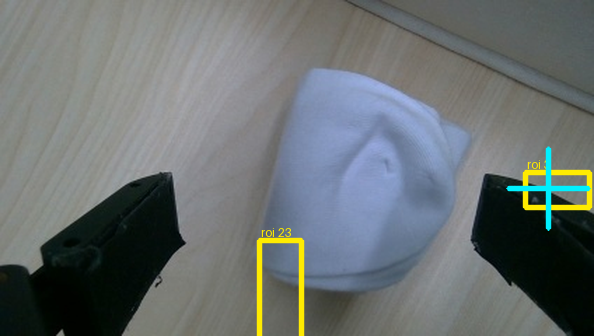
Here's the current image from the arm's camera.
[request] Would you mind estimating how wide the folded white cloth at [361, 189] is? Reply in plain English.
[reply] The span of the folded white cloth at [361, 189] from edge to edge is 2.9 inches.
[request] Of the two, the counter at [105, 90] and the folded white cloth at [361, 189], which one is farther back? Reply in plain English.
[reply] Between the counter at [105, 90] and the folded white cloth at [361, 189], the object deeper in the scene is the counter.
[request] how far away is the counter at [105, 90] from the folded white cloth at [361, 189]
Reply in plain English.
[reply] The direct distance between the folded white cloth at [361, 189] and the counter at [105, 90] works out to 6.4 inches.
